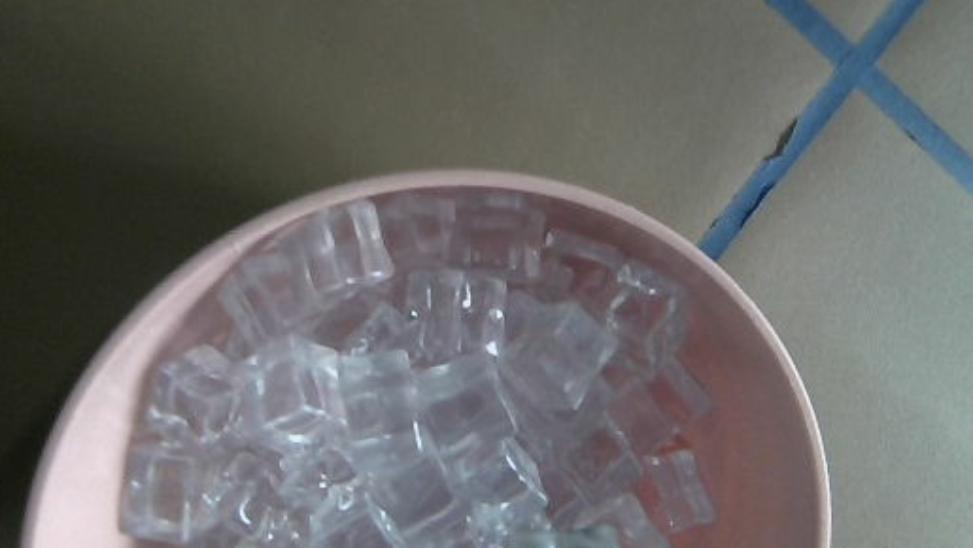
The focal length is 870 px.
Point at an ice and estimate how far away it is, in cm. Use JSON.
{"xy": [681, 497], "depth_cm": 27.5}
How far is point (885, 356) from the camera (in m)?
0.342
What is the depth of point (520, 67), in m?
0.302
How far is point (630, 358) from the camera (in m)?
0.258
